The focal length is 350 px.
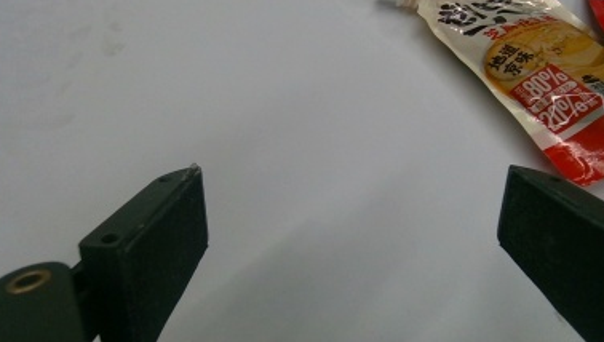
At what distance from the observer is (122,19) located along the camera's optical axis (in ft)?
0.738

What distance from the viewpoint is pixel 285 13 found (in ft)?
0.723

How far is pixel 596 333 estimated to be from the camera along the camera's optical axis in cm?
6.5

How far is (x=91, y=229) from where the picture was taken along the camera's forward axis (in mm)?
149

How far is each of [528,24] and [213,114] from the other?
0.173 m

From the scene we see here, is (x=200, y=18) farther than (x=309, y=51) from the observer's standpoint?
Yes

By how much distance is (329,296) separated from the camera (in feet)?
0.421

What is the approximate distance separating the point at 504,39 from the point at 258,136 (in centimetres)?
13.6

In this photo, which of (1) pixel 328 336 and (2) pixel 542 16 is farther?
(2) pixel 542 16

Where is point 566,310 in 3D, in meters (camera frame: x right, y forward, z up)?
(0.057, 0.072, -0.030)

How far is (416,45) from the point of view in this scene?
0.650ft

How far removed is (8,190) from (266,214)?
0.118 metres

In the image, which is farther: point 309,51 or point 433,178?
point 309,51

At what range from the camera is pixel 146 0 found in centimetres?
23.5

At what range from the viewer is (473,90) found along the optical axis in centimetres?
17.8

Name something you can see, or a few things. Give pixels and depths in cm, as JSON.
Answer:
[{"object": "spouted sauce pouch", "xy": [536, 67], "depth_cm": 15.9}]

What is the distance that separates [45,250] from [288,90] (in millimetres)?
129

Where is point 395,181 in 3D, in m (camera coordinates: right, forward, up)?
(0.041, 0.152, -0.005)
